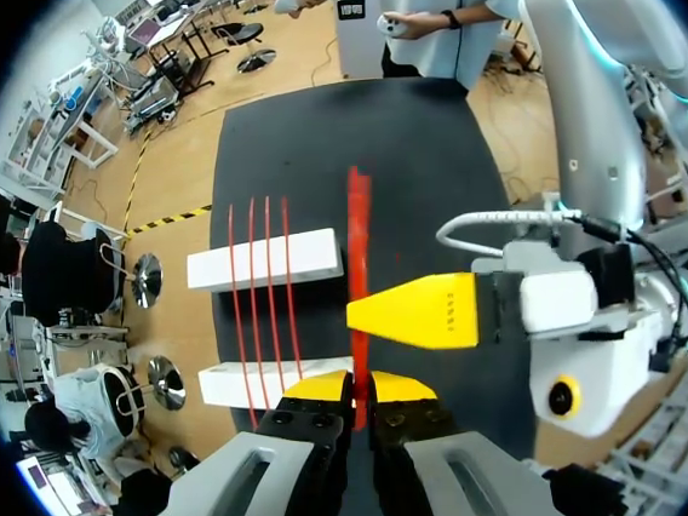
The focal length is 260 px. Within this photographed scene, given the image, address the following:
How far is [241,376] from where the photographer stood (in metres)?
0.367

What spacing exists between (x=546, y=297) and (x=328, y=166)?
53.7 centimetres

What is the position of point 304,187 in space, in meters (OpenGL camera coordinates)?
(-0.087, 0.154, -0.543)

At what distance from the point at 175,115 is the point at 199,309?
1.801 m

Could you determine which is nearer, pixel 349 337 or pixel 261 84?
pixel 349 337

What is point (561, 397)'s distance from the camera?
89mm

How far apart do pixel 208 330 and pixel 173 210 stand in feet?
2.832

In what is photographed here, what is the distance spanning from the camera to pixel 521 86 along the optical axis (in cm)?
149.6

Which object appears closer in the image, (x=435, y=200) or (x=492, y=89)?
(x=435, y=200)

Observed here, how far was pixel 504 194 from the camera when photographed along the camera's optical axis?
50.1cm

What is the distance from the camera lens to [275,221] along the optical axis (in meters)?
0.533

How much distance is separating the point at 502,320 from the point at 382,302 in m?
0.046

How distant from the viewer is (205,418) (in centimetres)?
120.6

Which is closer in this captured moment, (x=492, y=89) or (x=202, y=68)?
(x=492, y=89)

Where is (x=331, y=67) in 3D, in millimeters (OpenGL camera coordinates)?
(-129, 1477, -1588)

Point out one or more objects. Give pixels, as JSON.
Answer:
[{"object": "red tape", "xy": [357, 235]}]

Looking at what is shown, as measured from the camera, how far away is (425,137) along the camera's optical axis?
1.788ft

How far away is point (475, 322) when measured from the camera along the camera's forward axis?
0.080 meters
